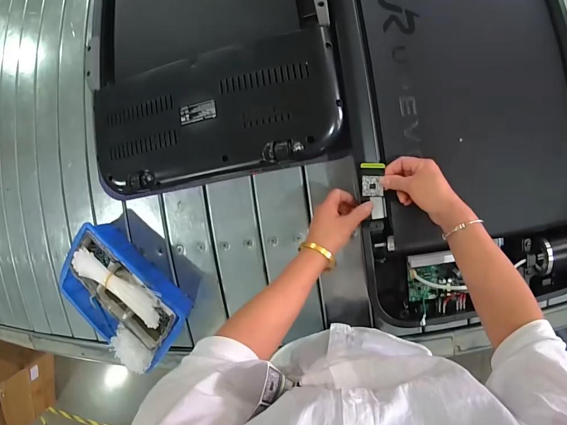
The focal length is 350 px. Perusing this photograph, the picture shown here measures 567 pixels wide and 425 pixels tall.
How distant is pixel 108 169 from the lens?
2.015ft

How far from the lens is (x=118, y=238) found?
2.271ft

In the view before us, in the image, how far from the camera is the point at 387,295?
67.1 cm

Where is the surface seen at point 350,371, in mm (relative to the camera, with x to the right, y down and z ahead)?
(75, 190, 382)

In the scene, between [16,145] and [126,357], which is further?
[16,145]

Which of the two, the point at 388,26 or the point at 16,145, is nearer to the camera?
the point at 388,26

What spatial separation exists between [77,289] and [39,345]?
42.5cm

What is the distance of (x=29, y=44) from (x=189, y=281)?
0.860 meters

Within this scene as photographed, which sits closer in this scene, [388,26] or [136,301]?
[388,26]

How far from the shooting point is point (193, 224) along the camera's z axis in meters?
0.705

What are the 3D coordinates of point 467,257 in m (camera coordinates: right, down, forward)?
(0.238, 0.061, 0.411)

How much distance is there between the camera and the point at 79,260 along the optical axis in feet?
2.109

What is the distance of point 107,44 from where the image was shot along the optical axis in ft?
2.036

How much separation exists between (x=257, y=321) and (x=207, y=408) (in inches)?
6.59

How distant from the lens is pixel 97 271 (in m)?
0.638

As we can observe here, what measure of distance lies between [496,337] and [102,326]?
0.743 m

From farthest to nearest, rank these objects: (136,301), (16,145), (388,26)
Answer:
1. (16,145)
2. (136,301)
3. (388,26)

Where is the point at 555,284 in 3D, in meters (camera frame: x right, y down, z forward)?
(0.558, 0.158, 0.559)

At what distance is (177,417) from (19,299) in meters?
0.978

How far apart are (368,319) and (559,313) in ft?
1.495

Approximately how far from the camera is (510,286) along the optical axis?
354 millimetres

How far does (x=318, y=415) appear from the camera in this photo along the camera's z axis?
25.6 cm

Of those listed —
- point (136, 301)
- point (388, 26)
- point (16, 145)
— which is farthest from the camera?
point (16, 145)
